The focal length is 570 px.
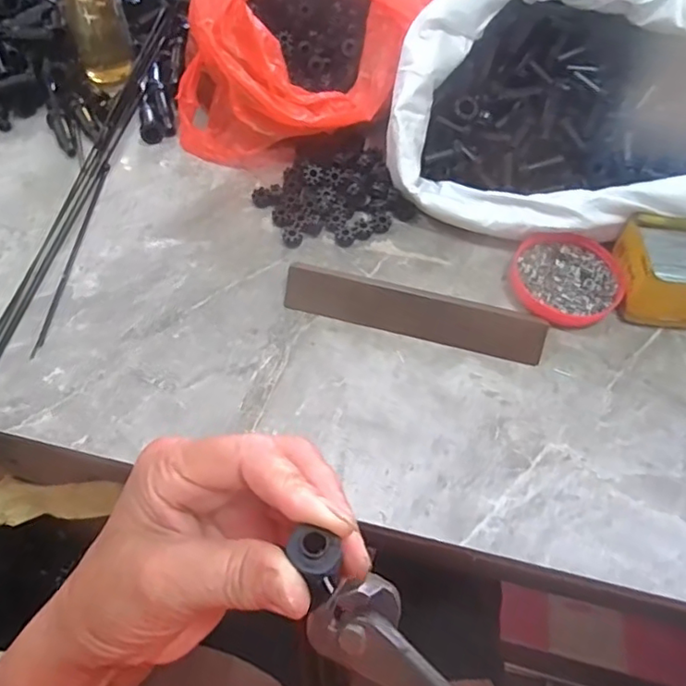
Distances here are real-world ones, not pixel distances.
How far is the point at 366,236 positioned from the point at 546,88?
241 mm

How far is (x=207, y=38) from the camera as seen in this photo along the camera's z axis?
51.4 cm

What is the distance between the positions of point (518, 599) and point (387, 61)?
3.035ft

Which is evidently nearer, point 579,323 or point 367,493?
point 367,493

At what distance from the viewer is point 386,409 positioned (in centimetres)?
45.6

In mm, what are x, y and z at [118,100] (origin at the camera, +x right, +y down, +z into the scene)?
(-250, -271, 613)

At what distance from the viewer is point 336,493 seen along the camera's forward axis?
0.23m

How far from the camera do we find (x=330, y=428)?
0.45 metres

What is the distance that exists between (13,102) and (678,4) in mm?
665

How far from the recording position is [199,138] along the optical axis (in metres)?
0.58

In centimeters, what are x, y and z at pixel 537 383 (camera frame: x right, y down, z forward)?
(15.6, 3.2, 47.6)

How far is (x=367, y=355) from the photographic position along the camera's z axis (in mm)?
479

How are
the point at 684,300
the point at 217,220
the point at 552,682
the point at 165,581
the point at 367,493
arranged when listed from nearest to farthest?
1. the point at 165,581
2. the point at 367,493
3. the point at 684,300
4. the point at 217,220
5. the point at 552,682

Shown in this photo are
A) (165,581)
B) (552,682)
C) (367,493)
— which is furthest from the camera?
(552,682)

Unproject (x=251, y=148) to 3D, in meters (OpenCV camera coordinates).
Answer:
(-0.093, -0.197, 0.568)

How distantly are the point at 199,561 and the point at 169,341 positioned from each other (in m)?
0.29

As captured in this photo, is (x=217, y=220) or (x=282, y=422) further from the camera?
(x=217, y=220)

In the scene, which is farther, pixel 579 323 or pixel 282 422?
pixel 579 323

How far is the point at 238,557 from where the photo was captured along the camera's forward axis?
212mm

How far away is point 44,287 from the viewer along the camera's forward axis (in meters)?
0.50

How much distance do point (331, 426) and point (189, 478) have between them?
0.23m

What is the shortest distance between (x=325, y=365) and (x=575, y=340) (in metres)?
0.21

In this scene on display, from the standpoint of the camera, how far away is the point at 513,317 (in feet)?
1.57
